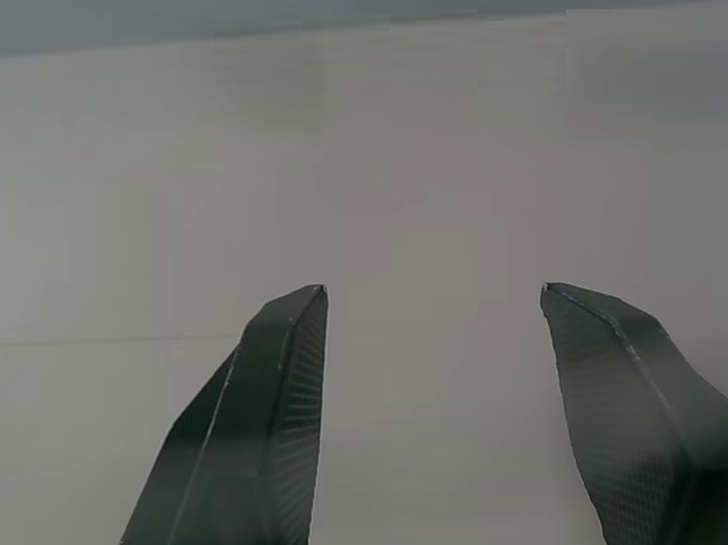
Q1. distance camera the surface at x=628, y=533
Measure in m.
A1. 0.068

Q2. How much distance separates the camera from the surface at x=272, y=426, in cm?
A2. 6.4

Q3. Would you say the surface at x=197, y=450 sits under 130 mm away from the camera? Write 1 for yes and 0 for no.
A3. 1

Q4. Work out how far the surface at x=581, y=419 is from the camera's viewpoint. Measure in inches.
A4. 3.2

